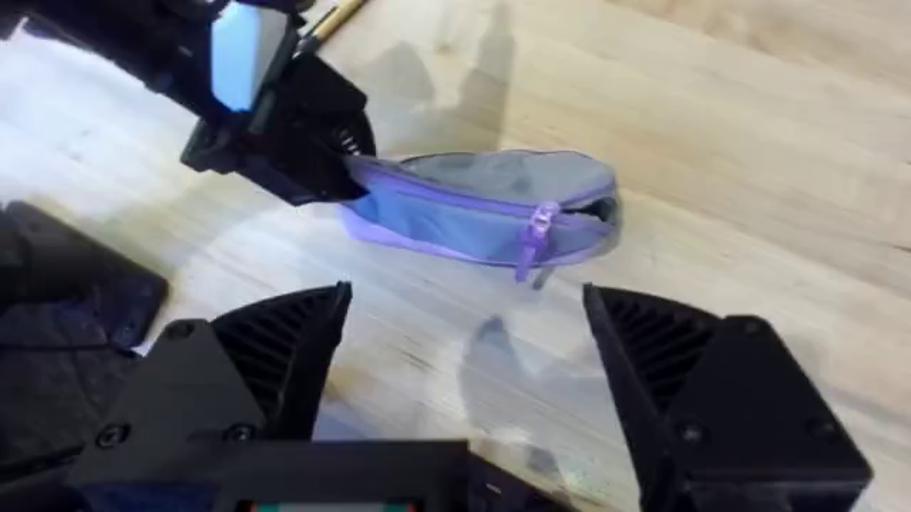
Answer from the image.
Physically, the bag at x=470, y=201 is about 21 centimeters in length.
To grasp the bag at x=470, y=201, the gripper must open about 8 centimeters.
In camera coordinates, the bag at x=470, y=201 has a depth of 34 centimeters.
